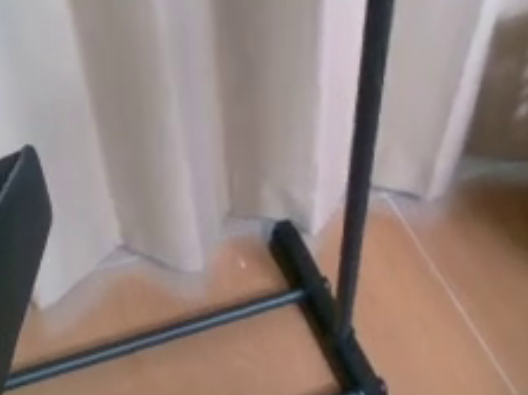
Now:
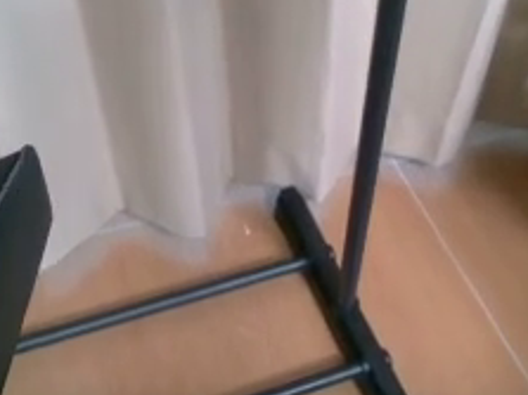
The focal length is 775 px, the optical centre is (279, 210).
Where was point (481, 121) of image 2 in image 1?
[471, 155]
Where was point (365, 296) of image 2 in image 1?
[360, 326]
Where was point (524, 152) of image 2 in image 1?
[513, 184]
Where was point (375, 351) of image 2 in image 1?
[370, 379]
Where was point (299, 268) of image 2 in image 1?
[295, 299]
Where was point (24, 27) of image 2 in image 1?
[26, 67]
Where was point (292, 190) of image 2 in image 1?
[287, 223]
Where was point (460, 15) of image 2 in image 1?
[446, 51]
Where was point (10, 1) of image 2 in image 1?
[12, 42]
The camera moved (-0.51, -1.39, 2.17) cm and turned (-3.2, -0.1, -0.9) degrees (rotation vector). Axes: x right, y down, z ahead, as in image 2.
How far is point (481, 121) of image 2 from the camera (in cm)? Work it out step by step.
Match in image 1: (471, 155)
Lens distortion: small
Corrected for the turn = (471, 155) rotated by (3.2, 0.1, 0.9) degrees = (475, 114)
Shift in y = 114 - 121 = -7 px, too small to triangulate
Estimated depth ≈ 116.4 cm
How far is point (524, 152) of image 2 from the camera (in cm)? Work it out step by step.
Match in image 1: (513, 184)
Lens distortion: small
Corrected for the turn = (513, 184) rotated by (3.2, 0.1, 0.9) degrees = (516, 144)
Shift in x = 516 - 524 = -8 px, too small to triangulate
Estimated depth ≈ 118.6 cm
